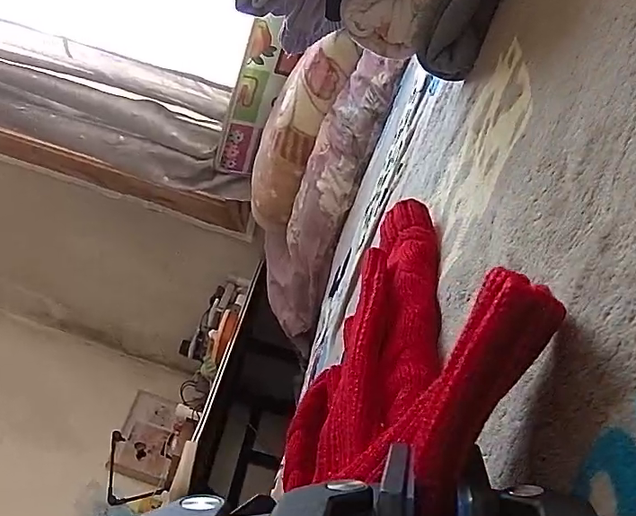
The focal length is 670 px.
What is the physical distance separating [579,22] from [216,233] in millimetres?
2061

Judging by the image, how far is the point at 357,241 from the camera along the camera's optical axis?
3.628 ft

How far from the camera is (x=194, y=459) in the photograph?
1.555m

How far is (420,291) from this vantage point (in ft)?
1.046

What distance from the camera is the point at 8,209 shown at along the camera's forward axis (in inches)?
92.83

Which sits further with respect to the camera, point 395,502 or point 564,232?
point 564,232

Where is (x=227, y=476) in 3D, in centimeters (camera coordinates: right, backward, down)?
(-33.9, -229.5, 76.7)

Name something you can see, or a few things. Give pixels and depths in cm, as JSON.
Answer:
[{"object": "red sweater", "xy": [406, 343], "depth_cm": 28.5}]

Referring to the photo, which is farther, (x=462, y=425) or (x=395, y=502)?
(x=462, y=425)

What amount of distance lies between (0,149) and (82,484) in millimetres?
1181

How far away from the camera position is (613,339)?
0.442 feet

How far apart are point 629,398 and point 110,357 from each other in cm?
264.3

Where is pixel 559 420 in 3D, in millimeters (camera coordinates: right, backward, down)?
(56, -147, 38)

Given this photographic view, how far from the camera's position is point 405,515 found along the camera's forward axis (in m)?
0.093

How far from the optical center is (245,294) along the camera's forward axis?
84.92 inches

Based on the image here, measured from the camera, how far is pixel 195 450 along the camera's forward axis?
5.168 ft

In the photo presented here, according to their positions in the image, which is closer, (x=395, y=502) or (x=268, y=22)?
(x=395, y=502)

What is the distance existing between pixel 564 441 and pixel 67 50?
2.042m
